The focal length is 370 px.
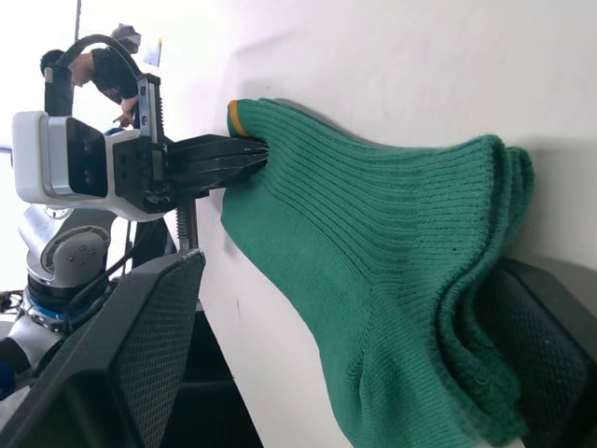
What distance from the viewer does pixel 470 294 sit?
8.1cm

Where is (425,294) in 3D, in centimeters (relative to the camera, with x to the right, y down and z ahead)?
(3.2, 1.7, 9.0)

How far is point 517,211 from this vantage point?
0.084 m

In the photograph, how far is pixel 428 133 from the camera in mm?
118

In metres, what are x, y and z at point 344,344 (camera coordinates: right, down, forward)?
(0.017, 0.043, 0.130)

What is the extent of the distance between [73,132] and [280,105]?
0.110 m

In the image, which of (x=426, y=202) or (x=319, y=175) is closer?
(x=426, y=202)

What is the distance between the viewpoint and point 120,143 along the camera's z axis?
8.81 inches

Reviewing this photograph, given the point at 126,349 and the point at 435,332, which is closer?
the point at 126,349

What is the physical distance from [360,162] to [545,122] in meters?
0.059

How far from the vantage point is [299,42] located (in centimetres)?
20.6

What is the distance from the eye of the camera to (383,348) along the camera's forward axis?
10.6cm

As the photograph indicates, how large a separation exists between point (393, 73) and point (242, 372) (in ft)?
0.659

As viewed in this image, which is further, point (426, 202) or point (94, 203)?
point (94, 203)

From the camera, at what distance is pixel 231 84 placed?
0.300 m

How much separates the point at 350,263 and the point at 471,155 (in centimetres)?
6.1

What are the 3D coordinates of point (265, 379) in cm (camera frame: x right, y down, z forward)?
(-1.9, 9.0, 21.1)

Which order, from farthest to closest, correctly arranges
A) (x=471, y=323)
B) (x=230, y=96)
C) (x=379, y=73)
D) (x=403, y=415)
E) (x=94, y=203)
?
(x=230, y=96) → (x=94, y=203) → (x=379, y=73) → (x=403, y=415) → (x=471, y=323)

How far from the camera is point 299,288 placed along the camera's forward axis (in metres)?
0.171

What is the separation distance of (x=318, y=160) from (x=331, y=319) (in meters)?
0.067

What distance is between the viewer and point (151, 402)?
6.7cm

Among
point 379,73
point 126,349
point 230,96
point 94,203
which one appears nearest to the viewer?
point 126,349
